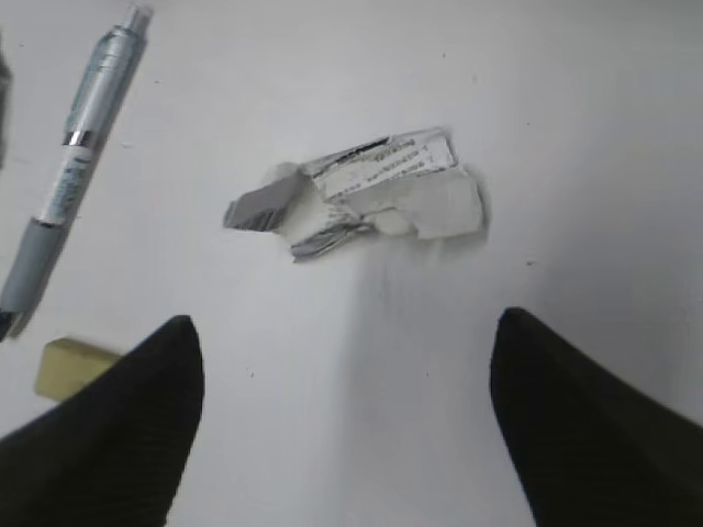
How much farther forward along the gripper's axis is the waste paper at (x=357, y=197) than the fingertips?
91 millimetres
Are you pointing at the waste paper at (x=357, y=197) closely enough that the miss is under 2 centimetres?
yes
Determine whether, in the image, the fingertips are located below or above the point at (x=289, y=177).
below
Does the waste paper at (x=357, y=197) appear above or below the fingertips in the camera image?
above
